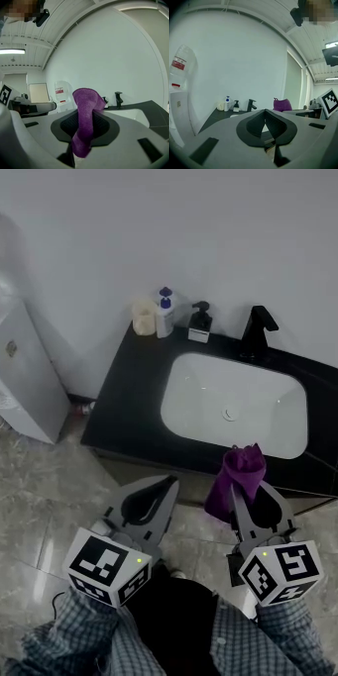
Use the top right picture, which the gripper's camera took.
Input: What's the z-distance of the dispenser located at (236, 106) from the camera?
Output: Roughly 64.5 cm
Input: How far is pixel (304, 63) from where the picture was taken?
Output: Roughly 156.1 cm
Input: camera to pixel (268, 41) distance pls
Output: Roughly 87.3 cm
